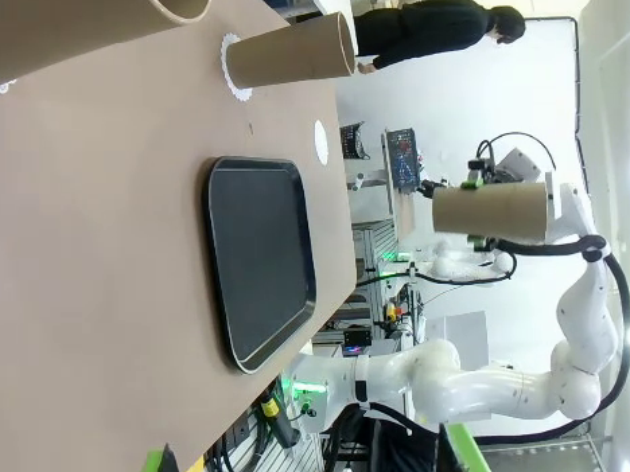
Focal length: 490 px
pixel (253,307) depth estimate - 0.616 metres
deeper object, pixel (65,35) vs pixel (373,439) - pixel (373,439)
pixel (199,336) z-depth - 0.489 metres
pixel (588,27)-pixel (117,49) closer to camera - pixel (117,49)
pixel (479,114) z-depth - 3.693 metres
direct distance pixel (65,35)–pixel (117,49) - 0.212 metres
